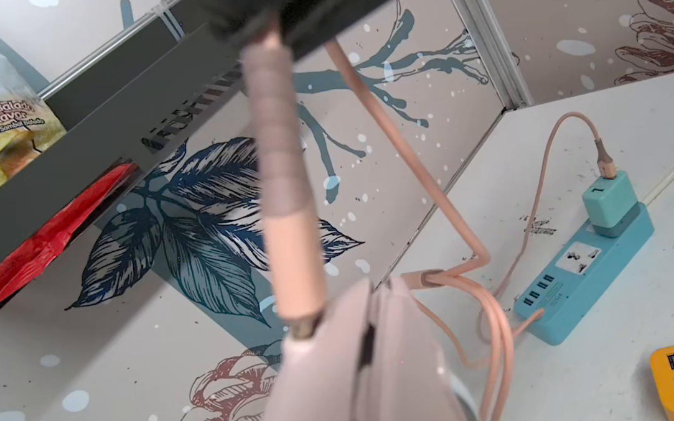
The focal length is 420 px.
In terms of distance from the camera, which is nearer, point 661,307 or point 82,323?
point 661,307

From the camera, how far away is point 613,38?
0.641 metres

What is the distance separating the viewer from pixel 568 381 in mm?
325

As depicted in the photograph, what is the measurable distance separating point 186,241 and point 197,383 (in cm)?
17.4

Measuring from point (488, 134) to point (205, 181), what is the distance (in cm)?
53.5

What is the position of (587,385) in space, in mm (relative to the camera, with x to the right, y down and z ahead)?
(211, 138, 311)

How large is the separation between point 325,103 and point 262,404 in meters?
0.424

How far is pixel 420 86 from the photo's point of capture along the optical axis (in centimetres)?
75.1

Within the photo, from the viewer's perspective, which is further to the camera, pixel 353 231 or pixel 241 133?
pixel 353 231

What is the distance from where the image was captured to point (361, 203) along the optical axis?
0.691 meters

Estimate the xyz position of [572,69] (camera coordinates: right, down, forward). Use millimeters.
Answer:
(424, -236, 726)

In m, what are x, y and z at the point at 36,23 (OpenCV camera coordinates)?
(-0.302, -0.175, 0.517)

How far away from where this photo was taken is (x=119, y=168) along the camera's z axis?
392 millimetres

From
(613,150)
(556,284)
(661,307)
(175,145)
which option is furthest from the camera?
(613,150)

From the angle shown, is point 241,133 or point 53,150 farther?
point 241,133

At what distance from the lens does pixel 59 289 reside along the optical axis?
0.510 m

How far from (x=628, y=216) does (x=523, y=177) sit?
0.242 m

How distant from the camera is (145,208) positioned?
21.78 inches

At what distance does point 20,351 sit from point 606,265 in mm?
604

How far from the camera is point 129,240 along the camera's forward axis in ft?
1.782

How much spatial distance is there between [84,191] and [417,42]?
1.851ft

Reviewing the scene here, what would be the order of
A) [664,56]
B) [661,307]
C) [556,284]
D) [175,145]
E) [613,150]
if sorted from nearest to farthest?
[661,307] < [556,284] < [175,145] < [613,150] < [664,56]

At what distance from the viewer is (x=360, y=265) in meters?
0.681
